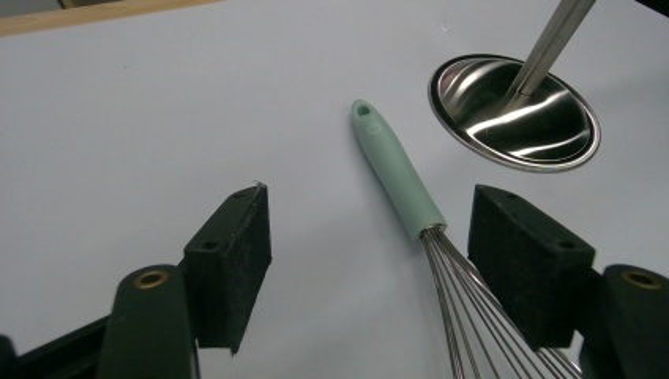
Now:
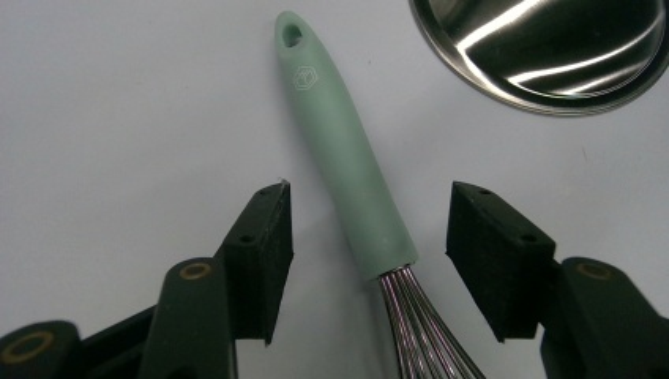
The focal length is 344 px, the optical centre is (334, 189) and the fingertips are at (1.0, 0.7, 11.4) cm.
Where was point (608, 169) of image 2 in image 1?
[569, 204]
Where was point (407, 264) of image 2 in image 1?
[440, 224]
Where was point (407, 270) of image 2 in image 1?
[440, 229]
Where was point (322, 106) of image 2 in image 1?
[384, 143]
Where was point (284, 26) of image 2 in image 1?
[358, 106]
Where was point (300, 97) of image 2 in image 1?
[370, 138]
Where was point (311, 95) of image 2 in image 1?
[377, 137]
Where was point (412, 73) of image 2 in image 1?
[435, 142]
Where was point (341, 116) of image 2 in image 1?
[396, 148]
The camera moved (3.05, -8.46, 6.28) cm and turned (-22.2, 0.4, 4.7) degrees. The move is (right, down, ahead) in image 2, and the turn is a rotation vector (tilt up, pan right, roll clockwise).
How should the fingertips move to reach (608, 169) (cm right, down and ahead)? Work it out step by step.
Match in image 1: (569, 204)
Lens distortion: small
Without the rotation = (569, 204) rotated by (22.2, -0.4, -4.7) degrees = (577, 45)
Shift in y = 45 - 169 = -124 px
Pixels from centre = 45 - 189 = -144 px
Depth = (focal length * move down - pixels from centre * move ahead) / shift = (344 * (-8.46) - (-144) * 6.28) / (-124) = (-2910.24 - (-904.32)) / (-124) = -2005.92 / (-124) = 16.2 cm
Right of the camera = (x - centre x) * depth / focal length = (608 - 334) * 16.2 / 344 = 12.9 cm
Down from the camera = (y - centre y) * depth / focal length = (169 - 189) * 16.2 / 344 = -0.9 cm
From the fingertips = (right, down, depth) - fingertips = (12.9, -0.9, 16.2) - (1.0, 0.7, 11.4) = (11.9, -1.6, 4.8) cm
Between the fingers? no
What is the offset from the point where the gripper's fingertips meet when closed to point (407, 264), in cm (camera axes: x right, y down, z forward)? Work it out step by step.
Match in image 1: (440, 224)
Lens distortion: small
Without the rotation = (440, 224) rotated by (22.2, -0.4, -4.7) degrees = (439, 79)
Shift in y = 79 - 264 = -185 px
Pixels from centre = 79 - 189 = -110 px
Depth = (focal length * move down - pixels from centre * move ahead) / shift = (344 * (-8.46) - (-110) * 6.28) / (-185) = (-2910.24 - (-690.8)) / (-185) = -2219.44 / (-185) = 12.0 cm
Right of the camera = (x - centre x) * depth / focal length = (407 - 334) * 12.0 / 344 = 2.5 cm
Down from the camera = (y - centre y) * depth / focal length = (264 - 189) * 12.0 / 344 = 2.6 cm
From the fingertips = (right, down, depth) - fingertips = (2.5, 2.6, 12.0) - (1.0, 0.7, 11.4) = (1.5, 1.9, 0.6) cm
Between the fingers? no
